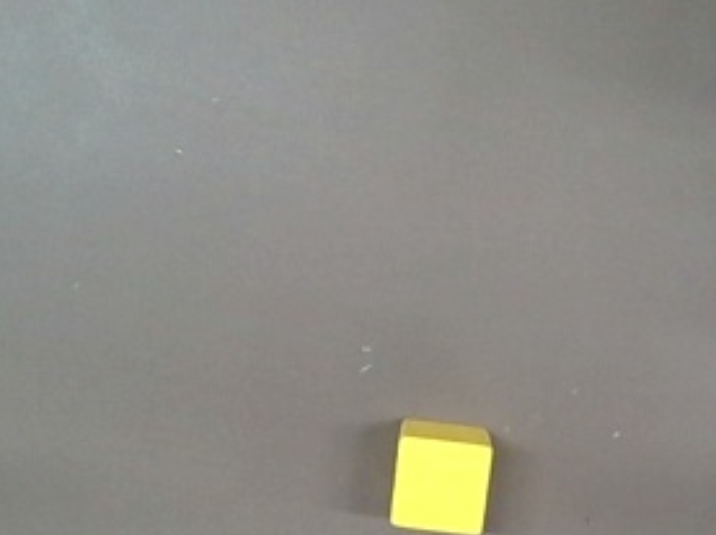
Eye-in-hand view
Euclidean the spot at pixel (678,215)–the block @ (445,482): 20 centimeters
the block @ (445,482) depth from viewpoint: 52 centimeters
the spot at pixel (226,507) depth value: 58 centimeters
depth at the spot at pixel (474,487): 52 centimeters
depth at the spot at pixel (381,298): 56 centimeters
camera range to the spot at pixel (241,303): 57 centimeters
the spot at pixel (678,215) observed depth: 55 centimeters
